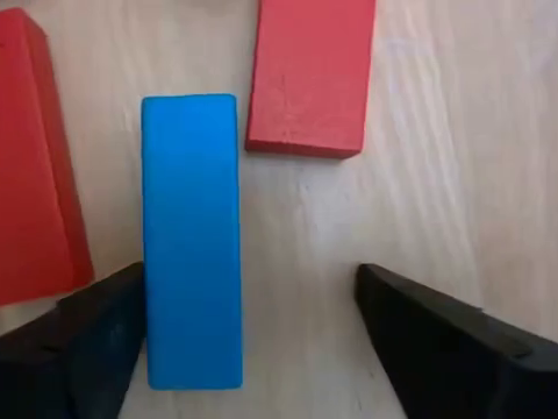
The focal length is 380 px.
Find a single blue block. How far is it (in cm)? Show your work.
Pixel: (188, 238)
Opposite edges: (189, 95), (194, 389)
Span in the image = √((194 - 189)² + (389 - 95)²) = 294 px
True span ≈ 6.3 cm
Depth = focal length · true span / span in the image = 380 · 6.3 / 294 = 8.1 cm
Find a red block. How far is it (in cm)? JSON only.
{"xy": [12, 215], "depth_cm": 8.7}
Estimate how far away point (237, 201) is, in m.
0.079
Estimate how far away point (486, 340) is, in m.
0.064
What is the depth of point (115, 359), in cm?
7.7
